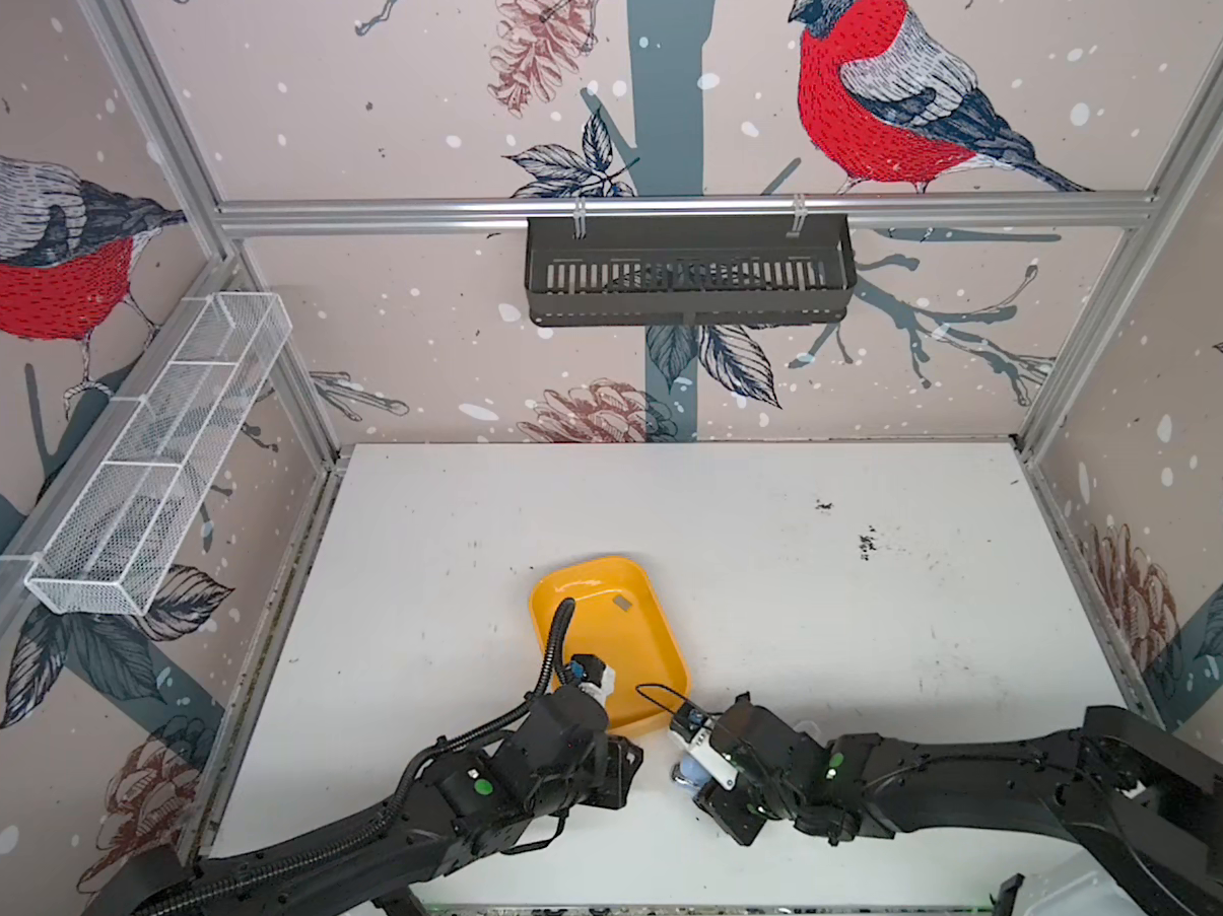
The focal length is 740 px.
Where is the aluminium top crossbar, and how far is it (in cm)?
(199, 214), 92.6 cm
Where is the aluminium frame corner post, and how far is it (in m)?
(125, 39), 0.777 m
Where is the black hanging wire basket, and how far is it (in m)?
(686, 271), 1.058 m
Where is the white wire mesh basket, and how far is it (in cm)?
(113, 534), 72.6 cm
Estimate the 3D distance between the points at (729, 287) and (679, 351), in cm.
13.2
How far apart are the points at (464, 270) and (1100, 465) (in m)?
0.984
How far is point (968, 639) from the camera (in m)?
1.009
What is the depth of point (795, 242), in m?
0.946
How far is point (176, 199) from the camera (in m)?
0.903
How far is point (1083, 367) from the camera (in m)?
1.126
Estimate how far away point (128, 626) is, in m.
0.821
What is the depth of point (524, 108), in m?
0.881
